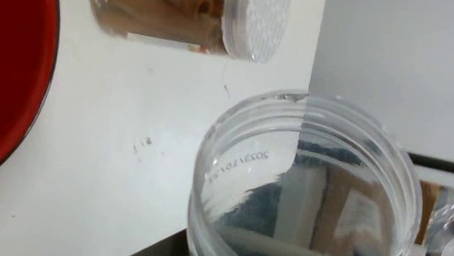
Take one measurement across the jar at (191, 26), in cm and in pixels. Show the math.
True span ≈ 12.7 cm
Edge pixels: (100, 26), (285, 26)
Span in pixels = 285 − 100 = 185 px
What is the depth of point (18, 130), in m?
0.275
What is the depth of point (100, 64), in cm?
40.5
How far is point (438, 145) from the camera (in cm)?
106.0
